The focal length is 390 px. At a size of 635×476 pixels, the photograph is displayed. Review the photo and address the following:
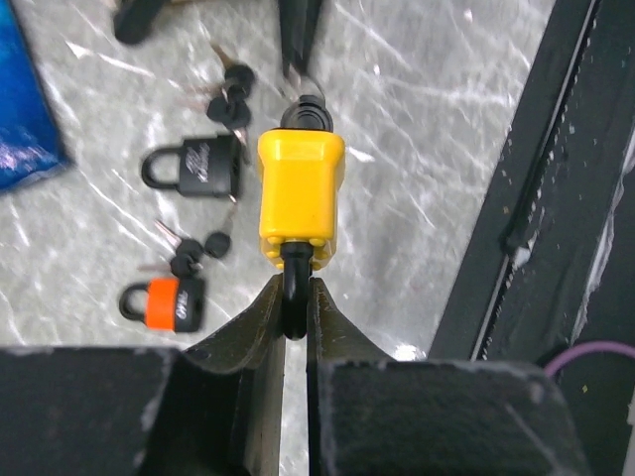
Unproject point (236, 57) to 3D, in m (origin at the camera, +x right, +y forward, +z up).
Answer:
(-0.077, 0.375, 0.178)

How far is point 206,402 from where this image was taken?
36 millimetres

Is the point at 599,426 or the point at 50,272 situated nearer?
the point at 599,426

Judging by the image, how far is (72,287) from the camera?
0.342 m

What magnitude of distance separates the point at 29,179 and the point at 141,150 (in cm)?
10.1

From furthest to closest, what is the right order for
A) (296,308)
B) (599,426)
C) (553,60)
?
1. (553,60)
2. (599,426)
3. (296,308)

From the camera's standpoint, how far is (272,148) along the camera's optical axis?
118 millimetres

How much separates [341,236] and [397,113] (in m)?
0.127

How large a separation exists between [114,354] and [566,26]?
477mm

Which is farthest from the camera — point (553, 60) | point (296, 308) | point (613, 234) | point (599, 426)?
point (553, 60)

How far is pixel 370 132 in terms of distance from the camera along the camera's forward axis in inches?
14.05

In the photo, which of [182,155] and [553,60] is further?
[553,60]

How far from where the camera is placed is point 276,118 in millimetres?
362

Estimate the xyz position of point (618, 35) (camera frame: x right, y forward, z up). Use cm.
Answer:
(28.4, 36.2, 19.3)

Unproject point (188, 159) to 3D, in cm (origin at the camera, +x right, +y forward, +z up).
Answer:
(-11.0, 33.1, 7.0)

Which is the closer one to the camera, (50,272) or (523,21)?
(50,272)

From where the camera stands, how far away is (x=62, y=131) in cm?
36.8

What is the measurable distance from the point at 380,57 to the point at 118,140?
26.1 cm

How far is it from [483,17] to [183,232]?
35.2cm

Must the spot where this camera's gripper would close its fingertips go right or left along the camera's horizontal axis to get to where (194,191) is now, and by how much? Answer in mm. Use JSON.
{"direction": "left", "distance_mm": 97}

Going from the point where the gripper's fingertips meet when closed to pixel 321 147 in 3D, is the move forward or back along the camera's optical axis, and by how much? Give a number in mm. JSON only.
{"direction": "back", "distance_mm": 31}

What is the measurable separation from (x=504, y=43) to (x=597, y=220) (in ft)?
0.611

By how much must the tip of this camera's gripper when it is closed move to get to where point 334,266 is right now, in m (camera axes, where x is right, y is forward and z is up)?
(0.022, 0.188, -0.005)

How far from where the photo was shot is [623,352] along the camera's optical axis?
0.307 metres

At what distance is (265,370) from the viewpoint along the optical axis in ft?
0.211

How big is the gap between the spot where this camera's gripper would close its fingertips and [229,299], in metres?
0.202

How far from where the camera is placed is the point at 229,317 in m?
0.333
